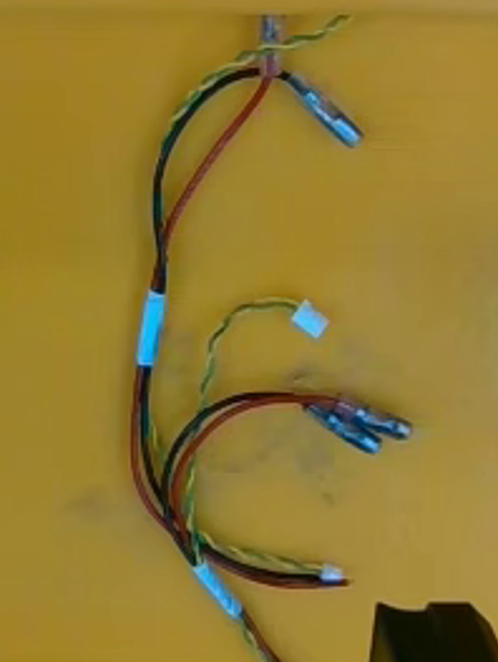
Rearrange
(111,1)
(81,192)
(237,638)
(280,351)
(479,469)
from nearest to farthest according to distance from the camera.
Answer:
1. (111,1)
2. (81,192)
3. (280,351)
4. (479,469)
5. (237,638)

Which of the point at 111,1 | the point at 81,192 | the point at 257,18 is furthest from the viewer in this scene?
the point at 81,192

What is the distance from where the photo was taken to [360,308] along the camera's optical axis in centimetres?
25.6

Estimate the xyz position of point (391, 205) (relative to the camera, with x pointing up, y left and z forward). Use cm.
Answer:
(3.0, -3.4, 24.0)

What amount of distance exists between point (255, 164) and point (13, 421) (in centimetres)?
9.9

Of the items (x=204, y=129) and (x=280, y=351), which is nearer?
(x=204, y=129)

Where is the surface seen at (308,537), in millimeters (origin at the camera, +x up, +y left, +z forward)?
(-57, -16, 298)

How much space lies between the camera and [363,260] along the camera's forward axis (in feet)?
0.813

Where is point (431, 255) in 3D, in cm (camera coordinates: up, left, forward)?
(1.9, -4.4, 24.8)

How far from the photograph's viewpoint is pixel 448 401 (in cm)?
27.3

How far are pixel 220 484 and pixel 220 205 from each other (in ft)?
0.282

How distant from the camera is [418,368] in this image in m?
0.267

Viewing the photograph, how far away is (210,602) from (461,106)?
0.544ft

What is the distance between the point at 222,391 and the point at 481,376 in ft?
0.219

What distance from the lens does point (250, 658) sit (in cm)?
32.4

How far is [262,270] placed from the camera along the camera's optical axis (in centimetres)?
24.8

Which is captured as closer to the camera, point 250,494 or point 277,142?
point 277,142

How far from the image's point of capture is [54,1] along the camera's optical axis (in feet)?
0.483

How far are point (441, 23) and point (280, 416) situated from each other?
4.40 inches

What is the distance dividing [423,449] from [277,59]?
0.388 feet

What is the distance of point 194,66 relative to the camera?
218mm

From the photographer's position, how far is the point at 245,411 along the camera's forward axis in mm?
272

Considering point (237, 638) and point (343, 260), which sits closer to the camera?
point (343, 260)
